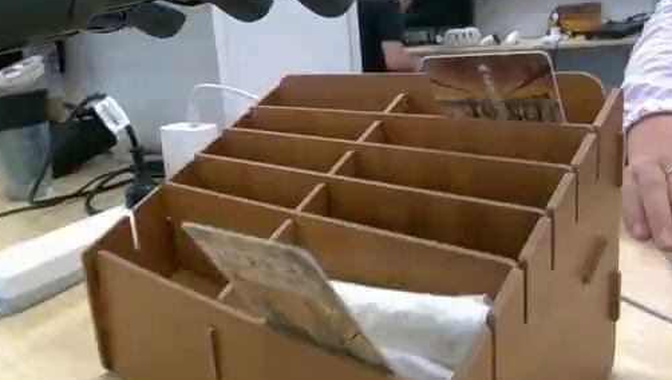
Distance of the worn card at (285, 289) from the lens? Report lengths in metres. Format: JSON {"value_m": 0.164}
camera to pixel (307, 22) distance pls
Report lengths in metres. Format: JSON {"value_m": 0.575}
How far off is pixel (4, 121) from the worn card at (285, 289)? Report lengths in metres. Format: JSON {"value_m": 0.588}
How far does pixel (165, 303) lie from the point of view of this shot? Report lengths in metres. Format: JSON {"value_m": 0.240}
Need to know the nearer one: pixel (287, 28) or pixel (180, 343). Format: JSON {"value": "pixel (180, 343)"}
